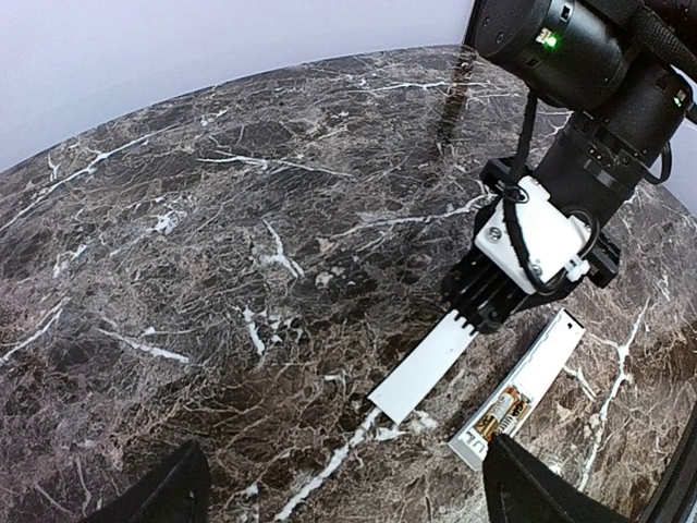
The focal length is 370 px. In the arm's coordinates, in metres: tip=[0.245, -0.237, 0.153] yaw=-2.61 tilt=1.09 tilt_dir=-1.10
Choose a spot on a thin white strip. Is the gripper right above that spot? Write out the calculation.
Thin white strip: at (425, 367)
Where the gripper would land: (321, 490)
Offset right in the picture: about 0.074 m
Offset up in the picture: about 0.086 m
Picture right, in the arm's axes = (cos(yaw), sin(yaw)) = (cos(-2.61), sin(-2.61)) = (-0.862, -0.507)
Picture up, in the arm's axes = (-sin(yaw), cos(yaw)) = (0.507, -0.862)
Move = offset right * picture right + offset up * picture up = 0.074 * (-0.862, -0.507) + 0.086 * (0.507, -0.862) = (-0.020, -0.112) m
Target = tip + move = (0.245, -0.237) + (-0.020, -0.112) = (0.225, -0.349) m
Distance to move = sqrt((-0.020)^2 + (-0.112)^2) = 0.114 m
Lined up (within 0.02 m)? 0.114 >= 0.02, so no
